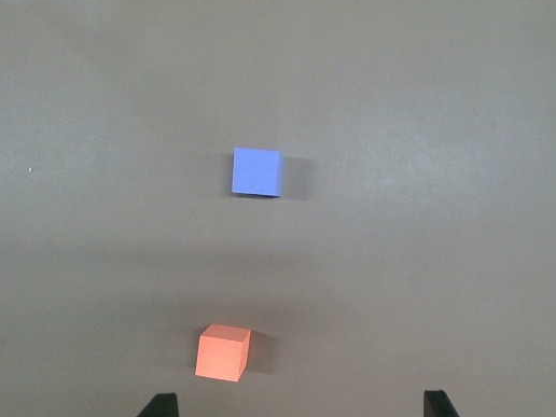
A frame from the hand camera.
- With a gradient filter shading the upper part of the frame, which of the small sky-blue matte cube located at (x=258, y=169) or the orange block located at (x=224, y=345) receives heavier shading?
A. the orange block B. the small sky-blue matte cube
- B.
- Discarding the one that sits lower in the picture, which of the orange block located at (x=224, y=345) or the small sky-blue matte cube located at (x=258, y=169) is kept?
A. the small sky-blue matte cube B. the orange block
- A.
